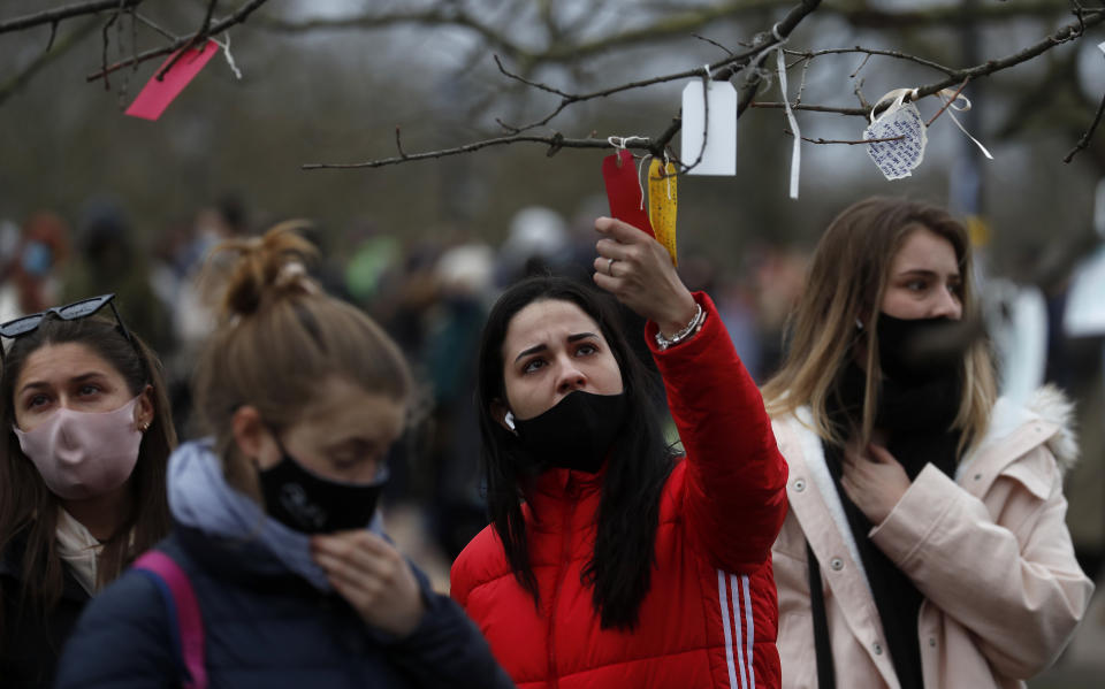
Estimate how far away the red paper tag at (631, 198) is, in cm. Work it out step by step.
Edge pixels: (626, 149), (648, 235)
Physical size ~ 16.6 cm
Apparent size = sqrt((648 - 626)**2 + (235 - 149)**2) = 89 px
Focal length ~ 2620 px
Depth = focal length * physical size / apparent size = 2620 * 16.6 / 89 = 488.7 cm
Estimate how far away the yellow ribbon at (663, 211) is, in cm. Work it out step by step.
Edge pixels: (673, 163), (673, 262)
Physical size ~ 18.8 cm
Apparent size = 262 - 163 = 99 px
Depth = focal length * physical size / apparent size = 2620 * 18.8 / 99 = 497.5 cm
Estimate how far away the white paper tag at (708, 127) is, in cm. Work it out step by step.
Edge pixels: (709, 81), (708, 176)
Physical size ~ 17.3 cm
Apparent size = sqrt((709 - 708)**2 + (176 - 81)**2) = 95 px
Depth = focal length * physical size / apparent size = 2620 * 17.3 / 95 = 477.1 cm
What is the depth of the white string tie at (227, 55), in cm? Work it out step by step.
Edge pixels: (213, 37), (240, 80)
Physical size ~ 11.3 cm
Apparent size = sqrt((240 - 213)**2 + (80 - 37)**2) = 51 px
Depth = focal length * physical size / apparent size = 2620 * 11.3 / 51 = 580.5 cm
